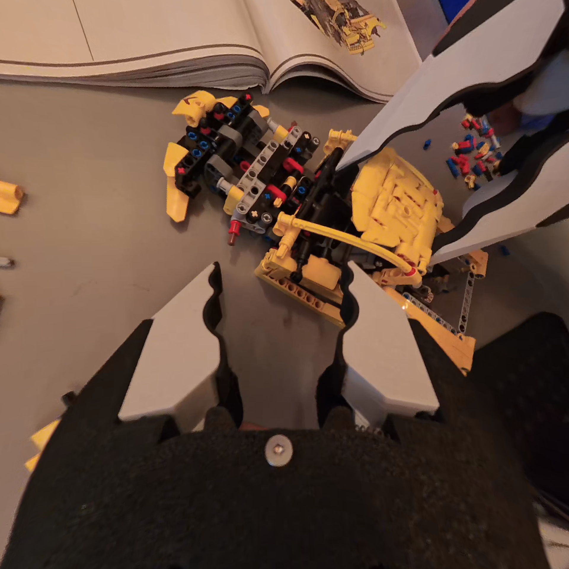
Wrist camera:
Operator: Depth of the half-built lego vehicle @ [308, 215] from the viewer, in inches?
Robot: 5.7
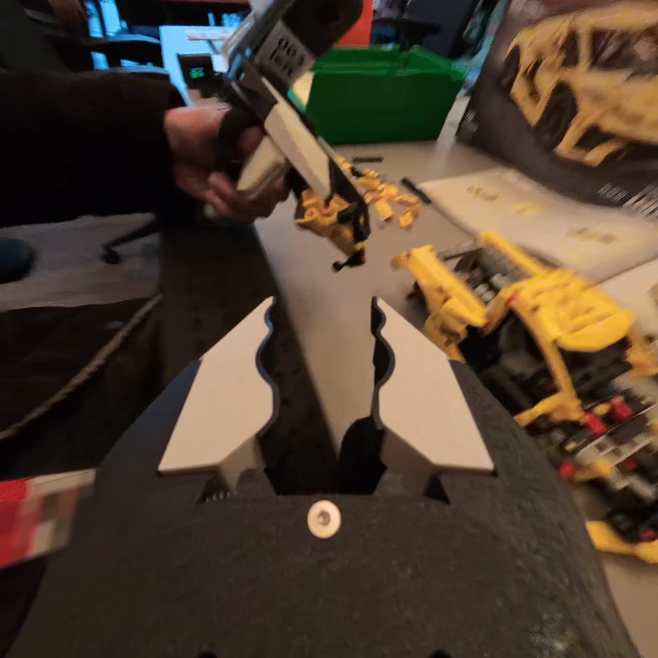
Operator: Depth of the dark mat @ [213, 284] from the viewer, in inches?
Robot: 9.7
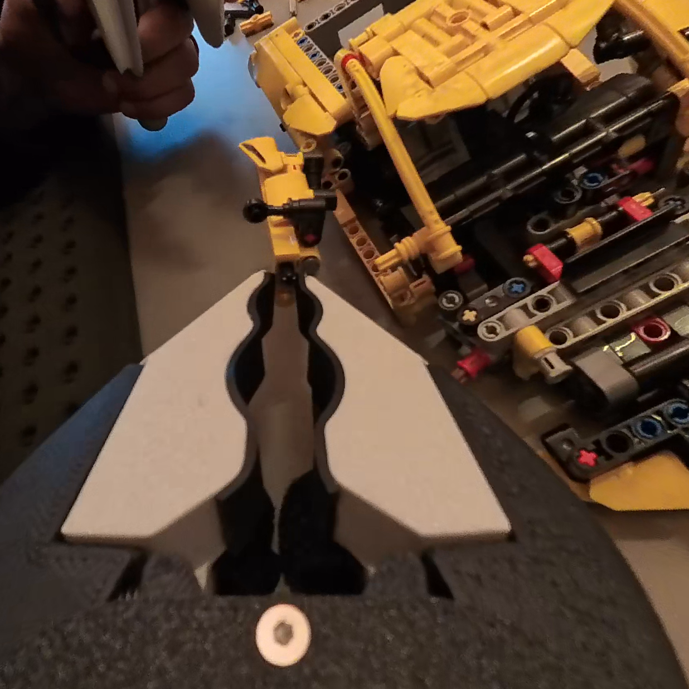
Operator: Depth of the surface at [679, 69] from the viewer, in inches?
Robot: 5.3
